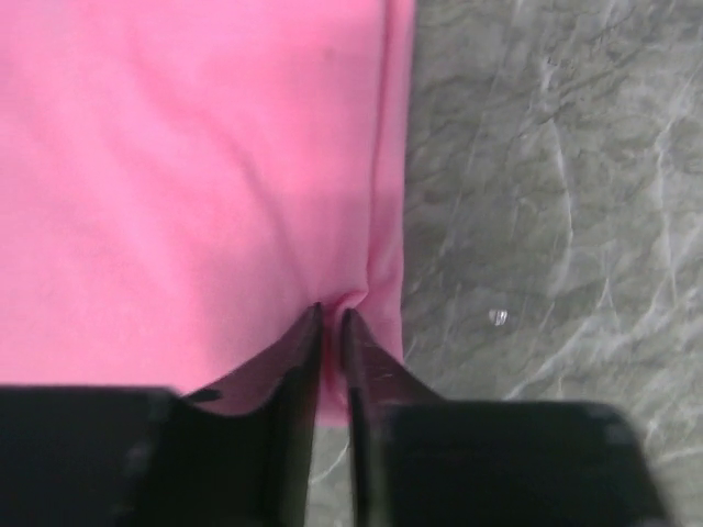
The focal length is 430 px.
Q: Please report how much more distance separates the camera from the point at column 646, row 287 than from the point at column 388, row 97. Report lengths in centimetres. Roughly is fine. Just the number.
A: 2
